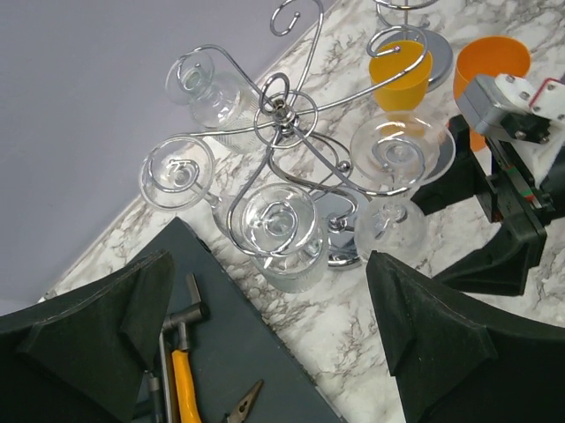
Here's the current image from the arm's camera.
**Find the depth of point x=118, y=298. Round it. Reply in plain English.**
In camera coordinates, point x=118, y=298 has a depth of 10 centimeters.

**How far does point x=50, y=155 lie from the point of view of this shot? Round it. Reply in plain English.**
The z-distance from the camera to point x=50, y=155 is 57 centimeters.

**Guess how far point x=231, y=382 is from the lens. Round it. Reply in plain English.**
Relative to the camera, point x=231, y=382 sits at a depth of 51 centimeters.

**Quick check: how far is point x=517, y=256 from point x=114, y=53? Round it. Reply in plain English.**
Between point x=517, y=256 and point x=114, y=53, the distance is 60 centimeters.

